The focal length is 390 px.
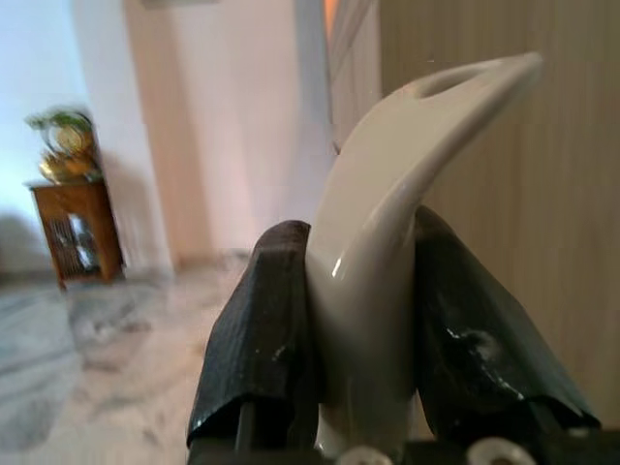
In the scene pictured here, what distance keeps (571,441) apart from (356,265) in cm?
6.4

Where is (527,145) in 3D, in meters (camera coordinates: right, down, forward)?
(0.302, -0.115, 0.542)

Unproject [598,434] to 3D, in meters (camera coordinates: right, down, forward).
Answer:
(0.062, 0.044, 0.085)

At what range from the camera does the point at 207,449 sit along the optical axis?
0.278ft

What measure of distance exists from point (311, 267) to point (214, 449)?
0.048 meters

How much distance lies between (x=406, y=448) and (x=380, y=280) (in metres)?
0.035

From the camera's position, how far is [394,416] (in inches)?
2.85

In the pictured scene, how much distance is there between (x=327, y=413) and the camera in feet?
0.233

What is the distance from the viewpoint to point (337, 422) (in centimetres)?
7.1

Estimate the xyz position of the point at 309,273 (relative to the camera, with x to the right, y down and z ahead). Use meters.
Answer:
(0.000, 0.008, 0.068)

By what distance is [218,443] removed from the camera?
83mm

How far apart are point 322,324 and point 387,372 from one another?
1.5 cm

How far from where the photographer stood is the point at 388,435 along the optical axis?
0.073m

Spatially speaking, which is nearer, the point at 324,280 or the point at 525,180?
the point at 324,280

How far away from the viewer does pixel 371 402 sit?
71 millimetres

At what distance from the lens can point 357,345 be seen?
6.6 centimetres

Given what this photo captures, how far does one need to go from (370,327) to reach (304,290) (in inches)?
0.49

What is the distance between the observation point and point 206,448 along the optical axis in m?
0.083
